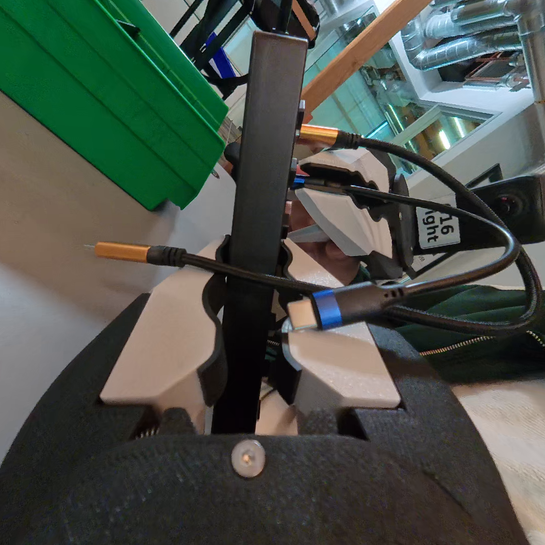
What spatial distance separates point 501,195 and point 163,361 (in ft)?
0.763

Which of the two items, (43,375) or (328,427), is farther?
(43,375)

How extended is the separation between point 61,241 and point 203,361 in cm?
16.0

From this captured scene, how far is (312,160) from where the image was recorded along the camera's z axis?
0.428 ft

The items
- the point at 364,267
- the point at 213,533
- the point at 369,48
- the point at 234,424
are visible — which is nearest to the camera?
the point at 213,533

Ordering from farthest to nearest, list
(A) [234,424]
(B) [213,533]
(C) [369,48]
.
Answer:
(C) [369,48]
(A) [234,424]
(B) [213,533]

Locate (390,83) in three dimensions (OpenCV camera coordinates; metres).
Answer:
(2.001, -3.276, 4.954)

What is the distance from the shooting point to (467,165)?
2774mm

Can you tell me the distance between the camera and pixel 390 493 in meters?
0.048

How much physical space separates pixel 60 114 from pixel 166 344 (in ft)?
0.793

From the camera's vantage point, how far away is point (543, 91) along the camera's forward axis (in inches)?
87.68

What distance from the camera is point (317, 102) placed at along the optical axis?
100.04 inches

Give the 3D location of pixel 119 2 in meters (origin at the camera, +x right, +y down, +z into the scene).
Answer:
(-0.179, -0.313, 0.308)

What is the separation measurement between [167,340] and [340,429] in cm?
4.8

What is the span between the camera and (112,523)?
4.2cm

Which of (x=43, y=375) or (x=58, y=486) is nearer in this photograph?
(x=58, y=486)

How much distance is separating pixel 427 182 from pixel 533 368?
3.031 metres

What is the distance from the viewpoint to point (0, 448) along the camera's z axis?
0.331 feet

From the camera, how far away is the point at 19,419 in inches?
4.30

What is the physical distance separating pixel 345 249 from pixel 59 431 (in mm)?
148

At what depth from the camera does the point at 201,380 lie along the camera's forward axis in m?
0.068

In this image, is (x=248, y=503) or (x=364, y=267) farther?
(x=364, y=267)

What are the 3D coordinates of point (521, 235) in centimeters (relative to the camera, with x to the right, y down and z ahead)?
(15.9, -2.5, 19.4)
